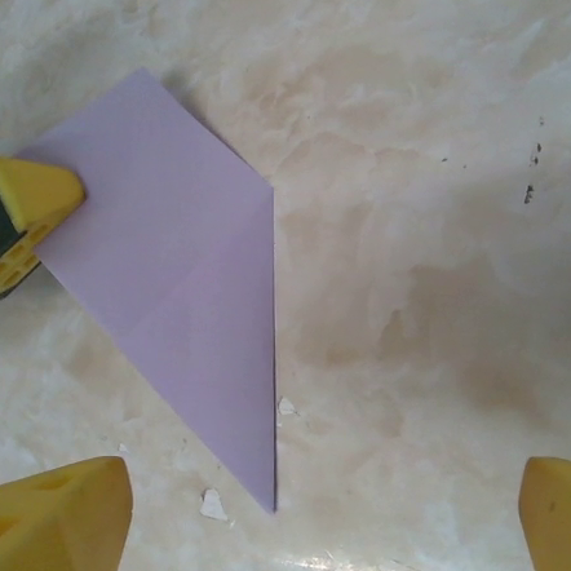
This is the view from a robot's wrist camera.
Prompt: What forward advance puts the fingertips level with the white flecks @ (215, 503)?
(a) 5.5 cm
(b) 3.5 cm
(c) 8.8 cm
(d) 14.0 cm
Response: c

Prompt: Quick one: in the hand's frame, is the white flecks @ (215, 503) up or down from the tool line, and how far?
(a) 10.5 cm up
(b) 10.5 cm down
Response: b

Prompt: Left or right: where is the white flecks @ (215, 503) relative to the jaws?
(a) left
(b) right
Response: a

